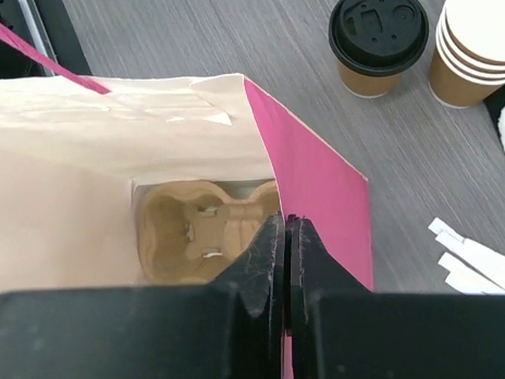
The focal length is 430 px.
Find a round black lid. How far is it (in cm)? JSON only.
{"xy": [378, 26], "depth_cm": 37.0}
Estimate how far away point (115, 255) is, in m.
0.368
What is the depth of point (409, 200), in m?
0.436
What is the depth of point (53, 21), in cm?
51.3
